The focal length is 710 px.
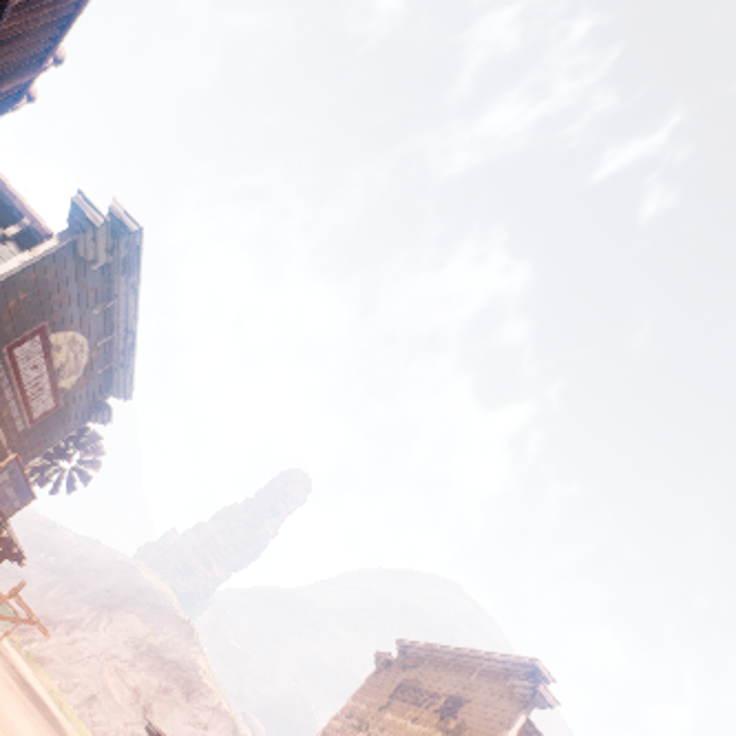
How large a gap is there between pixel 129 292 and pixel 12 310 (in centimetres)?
299

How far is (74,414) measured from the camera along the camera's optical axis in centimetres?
1986

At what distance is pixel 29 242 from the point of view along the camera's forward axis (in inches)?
487

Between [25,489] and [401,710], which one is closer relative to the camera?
[25,489]

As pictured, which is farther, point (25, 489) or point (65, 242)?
point (25, 489)

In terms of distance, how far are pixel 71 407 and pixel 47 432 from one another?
39.8 inches

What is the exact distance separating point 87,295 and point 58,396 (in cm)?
439

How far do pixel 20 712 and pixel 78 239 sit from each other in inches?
1044

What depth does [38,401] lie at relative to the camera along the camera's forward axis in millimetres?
17270

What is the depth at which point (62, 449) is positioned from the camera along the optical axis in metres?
24.7

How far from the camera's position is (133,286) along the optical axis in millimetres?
15548

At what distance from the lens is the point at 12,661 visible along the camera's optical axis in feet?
139

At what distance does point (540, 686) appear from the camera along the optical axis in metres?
20.6

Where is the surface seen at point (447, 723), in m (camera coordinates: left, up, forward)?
(-2.42, -11.34, 22.51)

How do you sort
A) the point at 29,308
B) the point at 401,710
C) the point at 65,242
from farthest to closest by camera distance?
the point at 401,710, the point at 29,308, the point at 65,242

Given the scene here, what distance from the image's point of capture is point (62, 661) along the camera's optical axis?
5627cm

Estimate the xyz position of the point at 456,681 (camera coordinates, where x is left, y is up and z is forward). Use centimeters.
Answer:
(-292, -1081, 2438)

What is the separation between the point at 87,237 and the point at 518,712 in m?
17.5

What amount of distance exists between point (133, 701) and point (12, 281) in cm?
5378

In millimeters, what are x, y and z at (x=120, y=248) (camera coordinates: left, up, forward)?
(5078, 2400, 14043)

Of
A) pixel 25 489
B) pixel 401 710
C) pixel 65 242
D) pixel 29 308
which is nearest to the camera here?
pixel 65 242

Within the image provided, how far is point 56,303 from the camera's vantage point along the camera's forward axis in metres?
14.2
